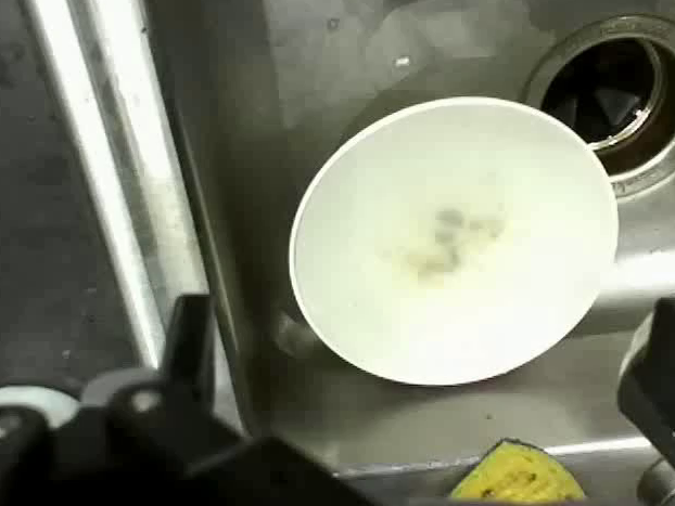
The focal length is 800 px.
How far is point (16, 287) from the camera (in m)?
0.369
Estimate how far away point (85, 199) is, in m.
0.347
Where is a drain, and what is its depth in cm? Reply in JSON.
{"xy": [622, 85], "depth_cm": 50.3}
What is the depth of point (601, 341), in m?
0.497
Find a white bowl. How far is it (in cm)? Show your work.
Position in the image: (454, 225)
Edges: (298, 300), (608, 181)
Size in pixels = sqrt((608 - 298)**2 + (300 - 181)**2) = 332 px
Real size ~ 17.7 cm
Depth = focal length * real size / size in pixels = 800 * 17.7 / 332 = 42.7 cm
